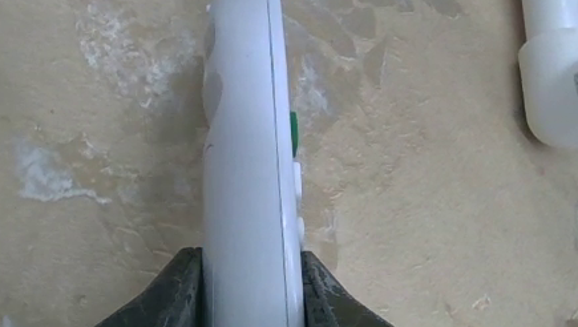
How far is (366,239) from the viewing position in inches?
8.37

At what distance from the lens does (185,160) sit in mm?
191

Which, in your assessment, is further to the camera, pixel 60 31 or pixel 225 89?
pixel 60 31

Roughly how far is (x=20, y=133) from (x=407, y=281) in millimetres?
143

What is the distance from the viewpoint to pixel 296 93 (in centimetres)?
21.8

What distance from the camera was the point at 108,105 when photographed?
0.18 metres

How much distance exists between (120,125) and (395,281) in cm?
11.2

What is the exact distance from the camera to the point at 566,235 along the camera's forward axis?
25.8 cm

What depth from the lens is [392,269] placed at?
0.21 meters

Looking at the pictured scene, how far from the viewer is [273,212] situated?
117 mm

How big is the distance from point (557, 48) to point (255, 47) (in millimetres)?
166

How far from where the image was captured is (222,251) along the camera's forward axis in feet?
0.38

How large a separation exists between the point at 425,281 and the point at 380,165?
47 mm

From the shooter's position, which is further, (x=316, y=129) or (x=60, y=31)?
(x=316, y=129)

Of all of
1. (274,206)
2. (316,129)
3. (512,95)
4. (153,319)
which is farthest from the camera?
(512,95)

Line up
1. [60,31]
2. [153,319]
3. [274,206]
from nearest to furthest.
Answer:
[153,319], [274,206], [60,31]

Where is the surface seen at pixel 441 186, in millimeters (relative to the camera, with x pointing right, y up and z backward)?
(61, -9, -235)

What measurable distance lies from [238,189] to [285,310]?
2.7cm

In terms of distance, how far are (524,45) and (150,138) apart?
0.18m

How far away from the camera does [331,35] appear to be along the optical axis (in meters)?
0.23

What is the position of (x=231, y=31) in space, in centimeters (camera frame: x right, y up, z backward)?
(-1.4, 3.3, -14.3)

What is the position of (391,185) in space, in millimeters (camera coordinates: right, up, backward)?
(39, -8, -224)

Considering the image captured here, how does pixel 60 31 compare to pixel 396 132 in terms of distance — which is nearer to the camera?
pixel 60 31
